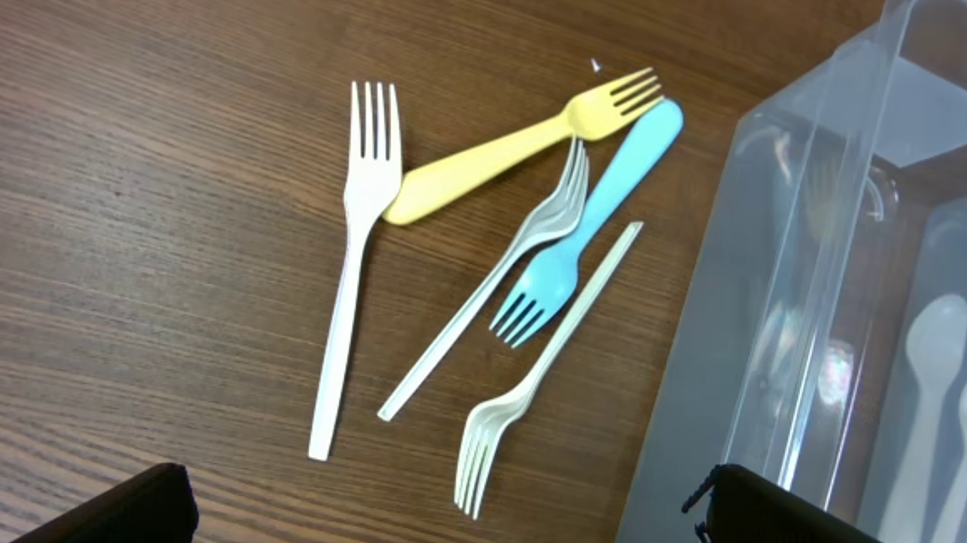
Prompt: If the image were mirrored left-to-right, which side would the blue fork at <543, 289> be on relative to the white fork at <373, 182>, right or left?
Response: left

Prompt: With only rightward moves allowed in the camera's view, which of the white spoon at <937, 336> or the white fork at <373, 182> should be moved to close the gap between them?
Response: the white fork

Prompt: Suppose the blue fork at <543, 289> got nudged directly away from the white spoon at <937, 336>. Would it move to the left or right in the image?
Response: left

